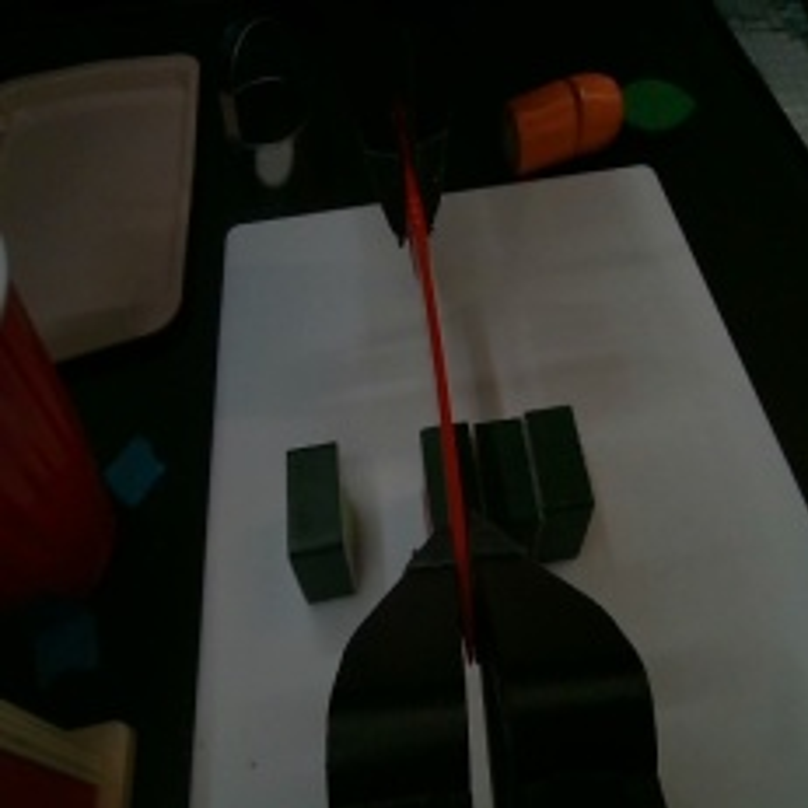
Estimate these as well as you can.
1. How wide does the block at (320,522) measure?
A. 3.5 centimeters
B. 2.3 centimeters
B
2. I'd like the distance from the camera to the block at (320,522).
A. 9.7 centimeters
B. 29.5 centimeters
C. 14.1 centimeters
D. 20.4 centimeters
D
